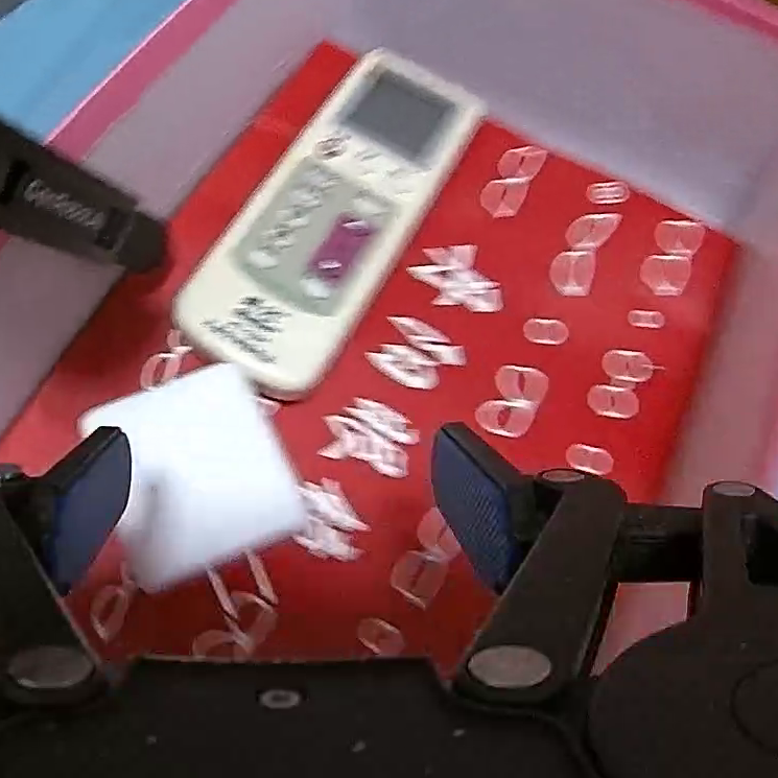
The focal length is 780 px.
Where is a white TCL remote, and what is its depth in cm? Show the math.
Position in the image: (280, 290)
Endpoints: (267, 177), (395, 261)
Apparent size = sqrt((395 - 267)^2 + (261 - 177)^2) = 153 px
Actual size: about 5.5 cm
Depth = focal length * actual size / apparent size = 780 * 5.5 / 153 = 28.0 cm
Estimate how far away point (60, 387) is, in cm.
25.0
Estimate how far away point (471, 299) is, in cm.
27.2
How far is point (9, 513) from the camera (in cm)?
8.5
